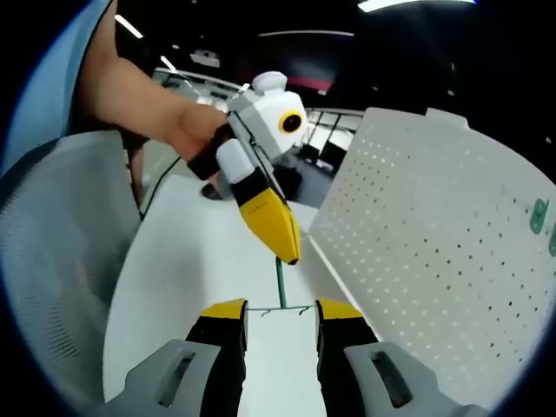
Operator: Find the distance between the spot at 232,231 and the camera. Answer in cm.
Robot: 37.3cm
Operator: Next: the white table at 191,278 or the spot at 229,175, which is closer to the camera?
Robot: the spot at 229,175
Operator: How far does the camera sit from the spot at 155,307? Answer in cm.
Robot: 15.9cm
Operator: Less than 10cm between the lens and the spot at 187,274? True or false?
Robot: false
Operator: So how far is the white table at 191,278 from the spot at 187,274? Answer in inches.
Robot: 0.4in
